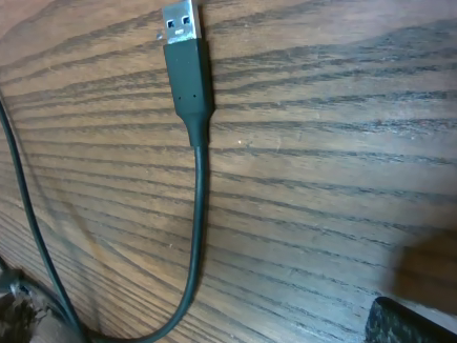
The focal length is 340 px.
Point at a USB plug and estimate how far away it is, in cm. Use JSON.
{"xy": [187, 48], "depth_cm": 11.5}
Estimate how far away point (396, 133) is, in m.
0.09
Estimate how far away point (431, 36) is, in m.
0.08
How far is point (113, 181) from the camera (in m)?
0.17
